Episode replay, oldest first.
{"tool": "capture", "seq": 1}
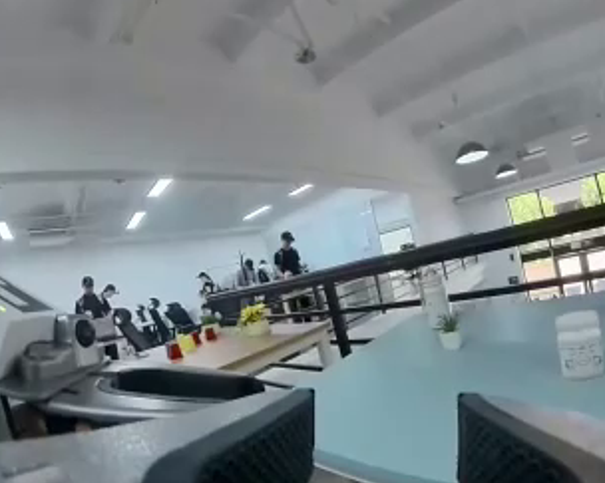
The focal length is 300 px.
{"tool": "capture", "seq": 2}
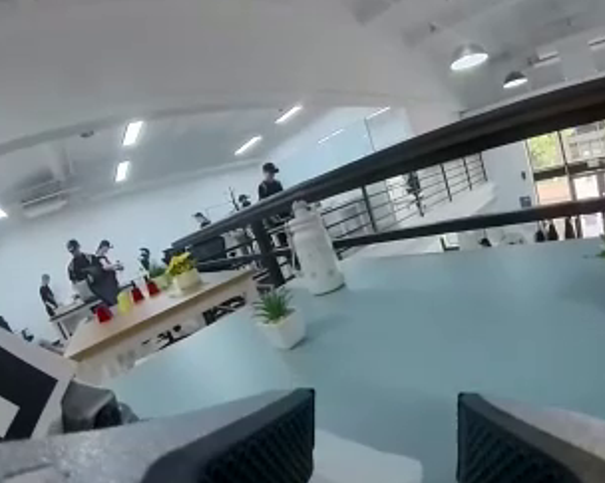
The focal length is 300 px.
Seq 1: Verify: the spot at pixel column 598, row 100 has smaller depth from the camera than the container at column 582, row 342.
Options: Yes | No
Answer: No
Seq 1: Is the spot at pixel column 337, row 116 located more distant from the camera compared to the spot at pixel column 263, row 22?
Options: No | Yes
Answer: Yes
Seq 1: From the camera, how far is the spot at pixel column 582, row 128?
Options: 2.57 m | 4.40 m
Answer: 4.40 m
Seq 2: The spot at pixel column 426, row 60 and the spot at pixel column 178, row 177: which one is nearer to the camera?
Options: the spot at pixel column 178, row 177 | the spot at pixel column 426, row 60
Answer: the spot at pixel column 426, row 60
